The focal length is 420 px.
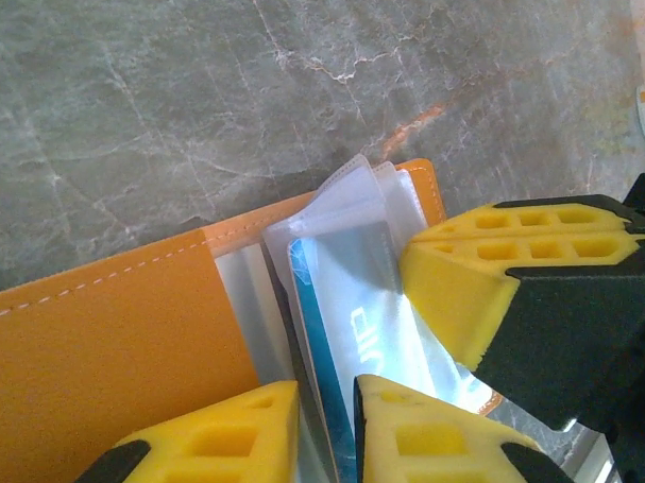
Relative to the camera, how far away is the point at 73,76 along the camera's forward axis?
3.40 inches

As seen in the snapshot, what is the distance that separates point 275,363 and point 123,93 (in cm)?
7.4

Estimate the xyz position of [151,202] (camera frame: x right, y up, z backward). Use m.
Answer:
(-0.039, 0.009, -0.094)

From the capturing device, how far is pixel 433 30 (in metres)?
0.189

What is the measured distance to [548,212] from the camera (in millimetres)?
134

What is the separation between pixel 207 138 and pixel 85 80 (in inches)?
1.14

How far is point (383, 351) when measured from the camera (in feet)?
0.392

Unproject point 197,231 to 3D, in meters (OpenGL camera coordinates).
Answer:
(-0.029, 0.002, -0.097)

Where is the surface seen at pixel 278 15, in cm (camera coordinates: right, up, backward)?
(-1.3, 6.9, -12.7)

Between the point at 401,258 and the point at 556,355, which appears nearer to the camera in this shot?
the point at 556,355

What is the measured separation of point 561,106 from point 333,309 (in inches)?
11.11

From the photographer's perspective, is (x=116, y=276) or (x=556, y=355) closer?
(x=116, y=276)

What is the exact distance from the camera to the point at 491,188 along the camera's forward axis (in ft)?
0.683

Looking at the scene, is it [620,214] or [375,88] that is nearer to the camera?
[620,214]

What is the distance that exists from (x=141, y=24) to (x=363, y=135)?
77 mm

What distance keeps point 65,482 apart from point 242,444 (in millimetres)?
34

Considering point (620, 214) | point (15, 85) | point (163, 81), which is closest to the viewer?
point (15, 85)

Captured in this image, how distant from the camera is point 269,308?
0.108m

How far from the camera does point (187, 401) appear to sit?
89 millimetres

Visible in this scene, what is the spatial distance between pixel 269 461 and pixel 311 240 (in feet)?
0.176

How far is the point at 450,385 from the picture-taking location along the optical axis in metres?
0.143

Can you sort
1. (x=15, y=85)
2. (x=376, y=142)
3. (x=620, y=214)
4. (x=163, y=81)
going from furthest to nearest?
(x=376, y=142) > (x=620, y=214) > (x=163, y=81) > (x=15, y=85)

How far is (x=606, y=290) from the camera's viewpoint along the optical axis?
9.9 centimetres
